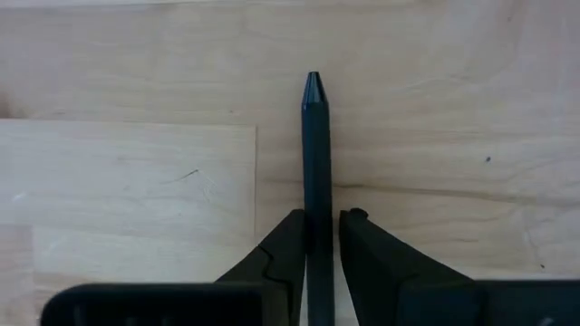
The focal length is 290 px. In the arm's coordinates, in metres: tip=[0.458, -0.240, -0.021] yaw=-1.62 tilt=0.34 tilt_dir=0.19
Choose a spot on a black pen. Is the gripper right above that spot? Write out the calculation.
Black pen: at (316, 172)
Spot straight below the gripper: (319, 217)
Error right in the image ≈ -0.002 m
Error up in the image ≈ 0.018 m
Image right, in the arm's axes = (cos(yaw), sin(yaw)) = (cos(-1.62), sin(-1.62)) = (-0.049, -0.999)
Image up, in the arm's axes = (-sin(yaw), cos(yaw)) = (0.999, -0.049)
Move = error right × image right + error up × image up = -0.002 × (-0.049, -0.999) + 0.018 × (0.999, -0.049) = (0.018, 0.001) m
Target = tip + move = (0.458, -0.240) + (0.018, 0.001) = (0.476, -0.239) m
Length of the move = √(0.018² + 0.001²) = 0.018 m
Lined up (within 0.02 m)? 0.018 < 0.02, so yes
